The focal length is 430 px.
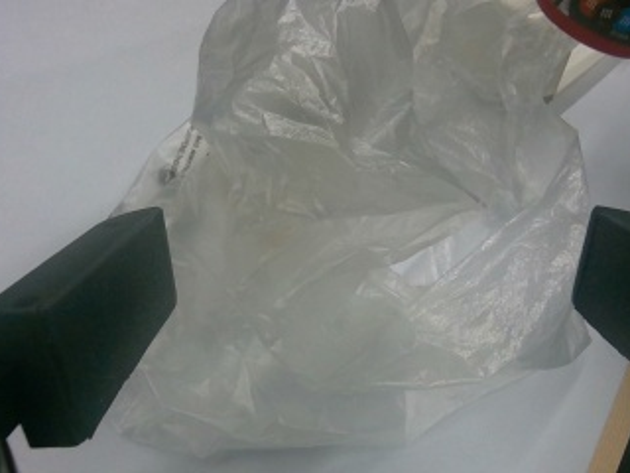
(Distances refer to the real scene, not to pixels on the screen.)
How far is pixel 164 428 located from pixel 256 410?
0.04m

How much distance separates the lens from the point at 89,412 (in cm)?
6.3

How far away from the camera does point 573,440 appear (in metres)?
0.22

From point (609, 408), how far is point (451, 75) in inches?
9.89

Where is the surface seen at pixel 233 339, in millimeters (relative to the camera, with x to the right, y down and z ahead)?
(-40, 51, 214)

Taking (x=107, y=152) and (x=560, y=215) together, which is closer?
(x=560, y=215)

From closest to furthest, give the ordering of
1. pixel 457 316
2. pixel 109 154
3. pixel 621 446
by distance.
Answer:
pixel 457 316
pixel 621 446
pixel 109 154

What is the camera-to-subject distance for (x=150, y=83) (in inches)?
12.51

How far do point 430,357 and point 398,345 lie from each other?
0.01m

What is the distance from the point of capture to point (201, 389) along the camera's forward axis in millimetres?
196

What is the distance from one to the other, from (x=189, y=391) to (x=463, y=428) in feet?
0.45

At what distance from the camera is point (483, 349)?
17.4cm

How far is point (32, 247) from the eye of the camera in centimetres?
22.9

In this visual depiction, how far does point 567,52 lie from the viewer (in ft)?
1.02

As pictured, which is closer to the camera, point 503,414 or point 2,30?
point 503,414

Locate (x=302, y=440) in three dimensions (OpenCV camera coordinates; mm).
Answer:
(-5, 90, 188)

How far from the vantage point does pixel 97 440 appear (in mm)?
185

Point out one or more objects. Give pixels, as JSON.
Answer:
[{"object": "bag", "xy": [361, 227]}]
